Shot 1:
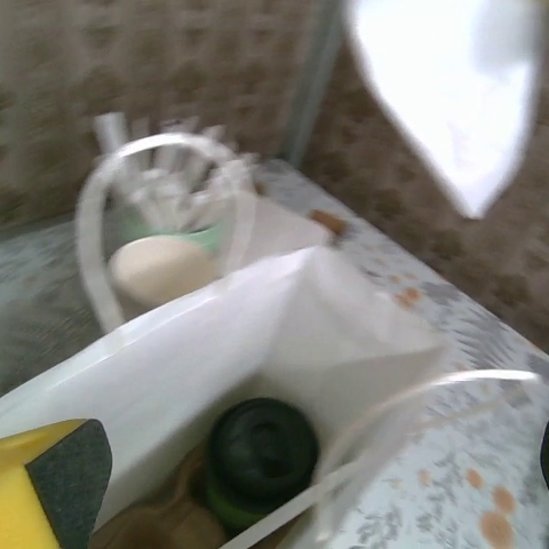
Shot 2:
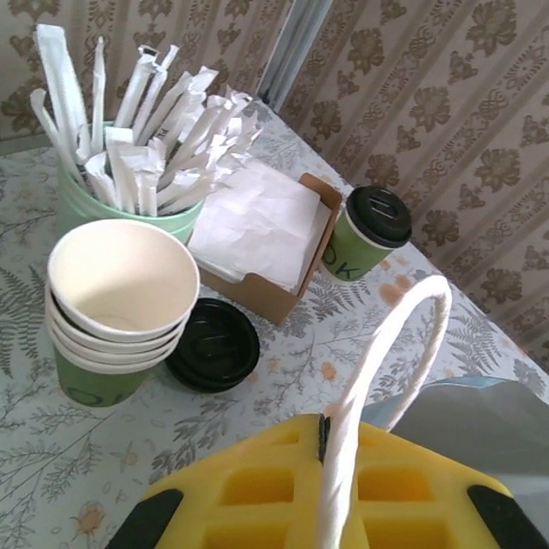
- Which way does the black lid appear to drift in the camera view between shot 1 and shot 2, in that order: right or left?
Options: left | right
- right
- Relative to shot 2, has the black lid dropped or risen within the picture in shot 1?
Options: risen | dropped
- dropped
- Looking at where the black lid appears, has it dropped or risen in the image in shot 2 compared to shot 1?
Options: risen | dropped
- risen
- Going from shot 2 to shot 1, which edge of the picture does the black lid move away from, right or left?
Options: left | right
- right
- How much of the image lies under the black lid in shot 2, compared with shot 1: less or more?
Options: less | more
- more
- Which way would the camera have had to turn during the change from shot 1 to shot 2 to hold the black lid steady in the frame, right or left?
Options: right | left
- right
